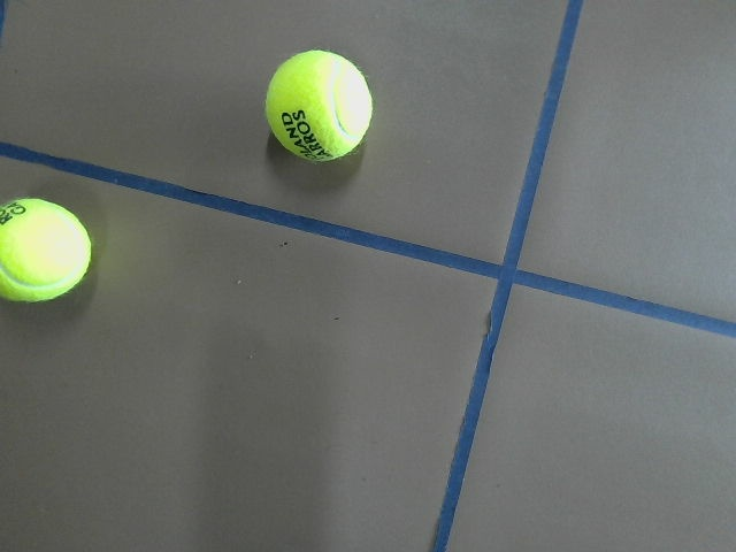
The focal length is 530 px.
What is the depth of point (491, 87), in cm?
37.9
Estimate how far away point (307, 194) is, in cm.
38.0
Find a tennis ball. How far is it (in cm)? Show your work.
Pixel: (317, 97)
Endpoints: (270, 81), (366, 129)
Size in the image = sqrt((366 - 270)^2 + (129 - 81)^2) = 107 px
True size ≈ 6.6 cm
Distance = focal length * true size / size in the image = 530 * 6.6 / 107 = 32.7 cm
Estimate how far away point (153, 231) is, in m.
0.382
